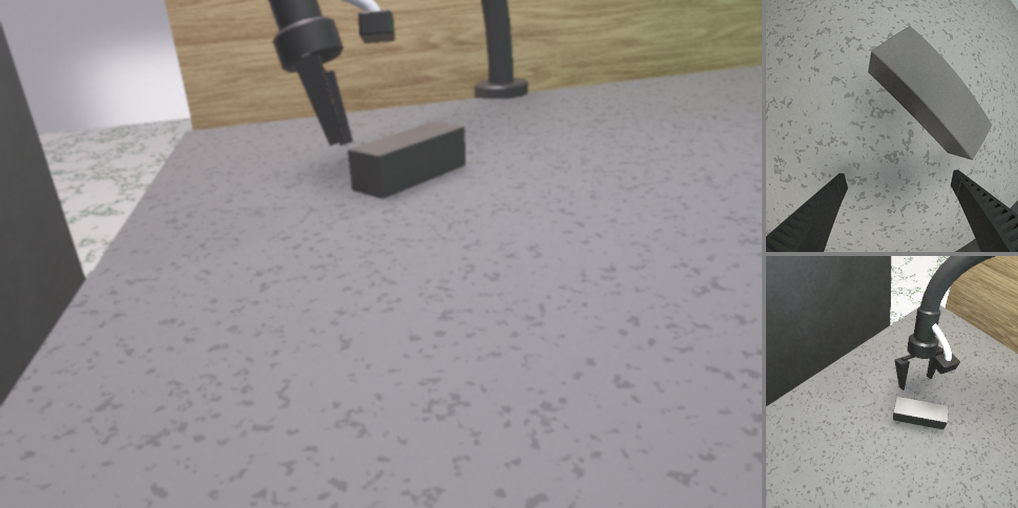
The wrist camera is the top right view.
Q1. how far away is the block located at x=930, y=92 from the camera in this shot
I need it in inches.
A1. about 3.8in

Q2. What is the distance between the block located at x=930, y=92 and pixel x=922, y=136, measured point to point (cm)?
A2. about 5.9cm

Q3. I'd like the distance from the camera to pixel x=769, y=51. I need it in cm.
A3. about 10.1cm

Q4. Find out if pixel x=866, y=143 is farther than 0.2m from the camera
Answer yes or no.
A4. no

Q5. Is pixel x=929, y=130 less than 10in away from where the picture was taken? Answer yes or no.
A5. yes

